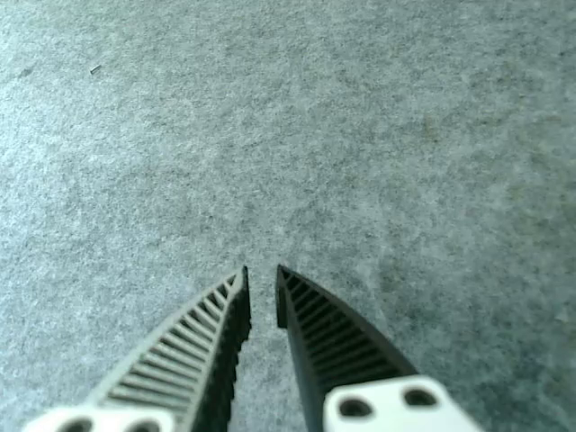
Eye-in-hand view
[request] Find the distance between the spot at pixel x=274, y=133 and the camera. (in cm)
[reply] 20.8 cm
[request] Which of the spot at pixel x=253, y=346 and the spot at pixel x=76, y=131 is the camera farther from?
[reply] The spot at pixel x=76, y=131
[request] Between the spot at pixel x=53, y=254 and the spot at pixel x=456, y=300, which is nearer the lens?
[reply] The spot at pixel x=456, y=300
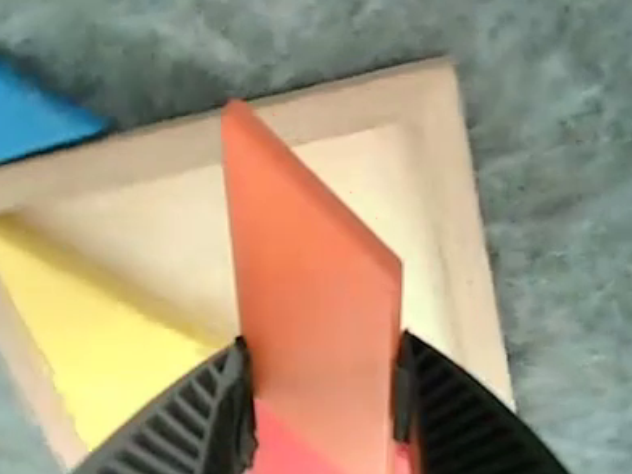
[request] Find the distance between the spot at pixel x=112, y=282 and the camera. (in cm)
[reply] 17.7 cm
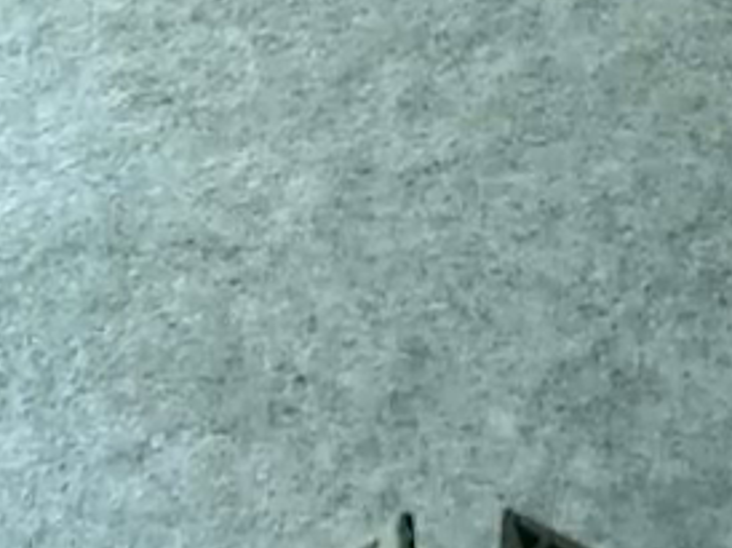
[request] Find the distance between the spot at pixel x=706, y=62 and the camera. (in cm)
[reply] 20.4 cm
